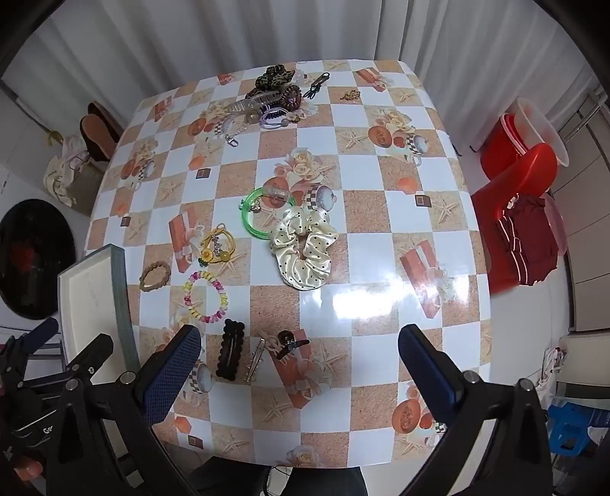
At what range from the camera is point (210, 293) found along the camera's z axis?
30.4 cm

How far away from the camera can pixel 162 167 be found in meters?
0.369

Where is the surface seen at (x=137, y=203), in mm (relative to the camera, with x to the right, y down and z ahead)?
(-301, -105, 354)

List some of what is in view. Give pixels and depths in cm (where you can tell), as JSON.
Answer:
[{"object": "stool", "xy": [522, 160]}, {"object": "metal clip", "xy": [254, 362], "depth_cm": 27.4}, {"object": "black clip", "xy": [229, 349], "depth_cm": 27.7}]

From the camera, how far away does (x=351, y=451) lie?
0.233 meters

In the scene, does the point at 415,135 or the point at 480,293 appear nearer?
the point at 480,293

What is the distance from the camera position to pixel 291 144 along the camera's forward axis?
0.351m

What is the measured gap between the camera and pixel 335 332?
278mm

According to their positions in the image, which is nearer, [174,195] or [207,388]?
[207,388]

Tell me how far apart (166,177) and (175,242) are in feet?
0.449

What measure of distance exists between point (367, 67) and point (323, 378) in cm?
62.2

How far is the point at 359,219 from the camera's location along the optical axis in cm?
30.9

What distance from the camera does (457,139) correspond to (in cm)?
85.0

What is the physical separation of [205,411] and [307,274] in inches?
9.63

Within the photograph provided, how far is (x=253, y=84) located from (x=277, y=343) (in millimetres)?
519

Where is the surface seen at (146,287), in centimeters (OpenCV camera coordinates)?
(-23.9, 4.3, 31.1)

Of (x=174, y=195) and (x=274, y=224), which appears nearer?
(x=274, y=224)

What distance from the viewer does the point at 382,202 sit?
1.025 ft
